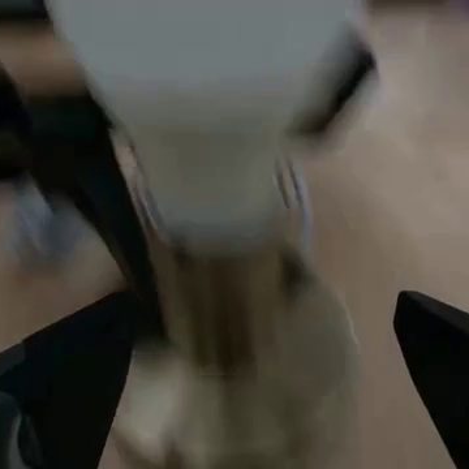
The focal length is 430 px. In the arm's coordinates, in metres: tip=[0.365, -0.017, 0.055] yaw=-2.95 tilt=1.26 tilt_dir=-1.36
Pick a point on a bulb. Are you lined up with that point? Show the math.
Bulb: at (193, 106)
Where the gripper would land if it went straight down: (260, 418)
Gap right in the image ≈ -0.014 m
Gap up in the image ≈ -0.001 m
Image right, in the arm's axes = (cos(yaw), sin(yaw)) = (cos(-2.95), sin(-2.95)) = (-0.982, -0.190)
Image up, in the arm's axes = (-sin(yaw), cos(yaw)) = (0.190, -0.982)
Move = gap right · image right + gap up · image up = -0.014 · (-0.982, -0.190) + (-0.001) · (0.190, -0.982) = (0.014, 0.004) m
Target = tip + move = (0.365, -0.017) + (0.014, 0.004) = (0.379, -0.013) m
Distance to move = √(0.014² + 0.004²) = 0.015 m
Lined up (within 0.02 m)? 0.015 < 0.02, so yes
